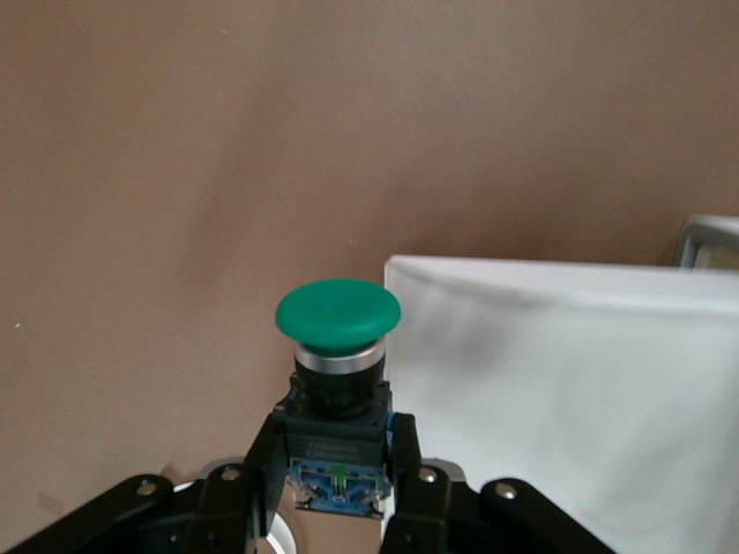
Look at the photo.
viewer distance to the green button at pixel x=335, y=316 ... 13.5 centimeters
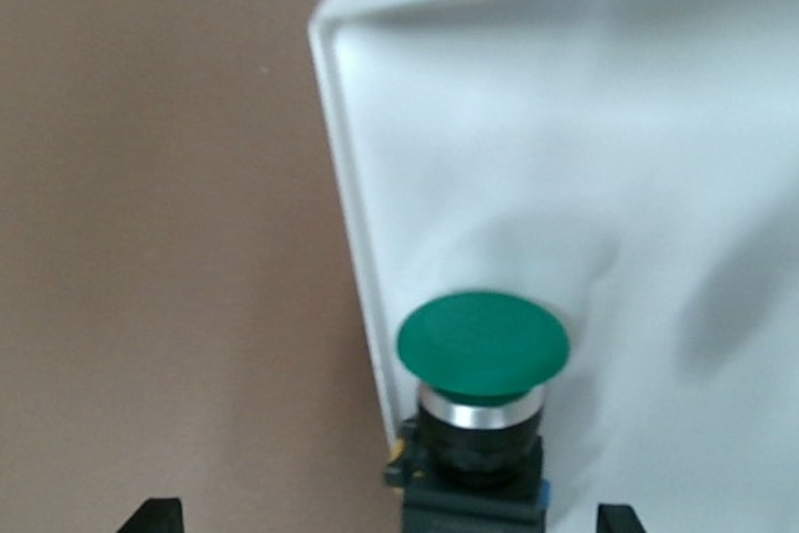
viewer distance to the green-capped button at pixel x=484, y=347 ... 21.3 centimeters
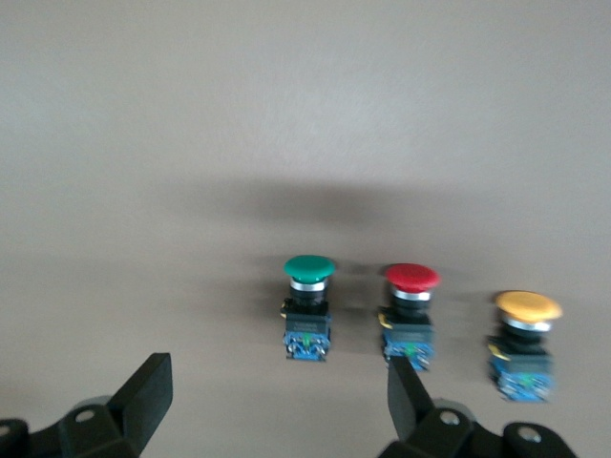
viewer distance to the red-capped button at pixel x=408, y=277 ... 27.5 centimeters
